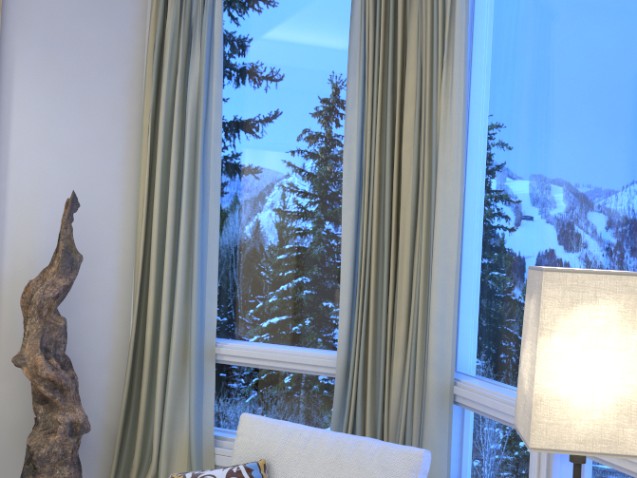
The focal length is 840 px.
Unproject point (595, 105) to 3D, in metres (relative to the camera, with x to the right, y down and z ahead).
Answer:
(0.73, -0.35, 2.21)

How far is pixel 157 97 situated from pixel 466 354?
1643 mm

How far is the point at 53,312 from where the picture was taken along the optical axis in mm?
3203

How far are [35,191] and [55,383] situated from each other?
79cm

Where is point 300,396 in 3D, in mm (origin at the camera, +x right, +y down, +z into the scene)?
(-69, 601, 3209)

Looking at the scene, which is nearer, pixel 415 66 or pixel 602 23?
pixel 602 23

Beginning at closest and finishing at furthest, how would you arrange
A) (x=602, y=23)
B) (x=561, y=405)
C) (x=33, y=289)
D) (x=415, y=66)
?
(x=561, y=405), (x=602, y=23), (x=415, y=66), (x=33, y=289)

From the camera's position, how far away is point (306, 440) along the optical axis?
7.74ft

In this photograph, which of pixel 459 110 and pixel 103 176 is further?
pixel 103 176

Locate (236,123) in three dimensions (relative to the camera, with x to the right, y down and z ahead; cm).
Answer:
(-33, -47, 343)

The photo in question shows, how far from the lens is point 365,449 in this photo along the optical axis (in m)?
2.25

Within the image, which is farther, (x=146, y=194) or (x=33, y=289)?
(x=146, y=194)

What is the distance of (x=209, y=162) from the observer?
3.34 m

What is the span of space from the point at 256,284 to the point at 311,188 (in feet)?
1.47

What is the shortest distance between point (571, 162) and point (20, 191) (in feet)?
7.15

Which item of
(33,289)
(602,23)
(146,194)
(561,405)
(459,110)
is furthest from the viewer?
(146,194)

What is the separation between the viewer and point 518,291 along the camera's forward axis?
2506 millimetres

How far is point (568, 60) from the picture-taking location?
233 centimetres

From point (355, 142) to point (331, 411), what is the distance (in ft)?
3.30

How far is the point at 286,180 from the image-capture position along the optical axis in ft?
10.9

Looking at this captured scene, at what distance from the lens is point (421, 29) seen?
2.91m

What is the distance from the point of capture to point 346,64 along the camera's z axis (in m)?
3.23

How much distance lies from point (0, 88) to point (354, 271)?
1.60 metres
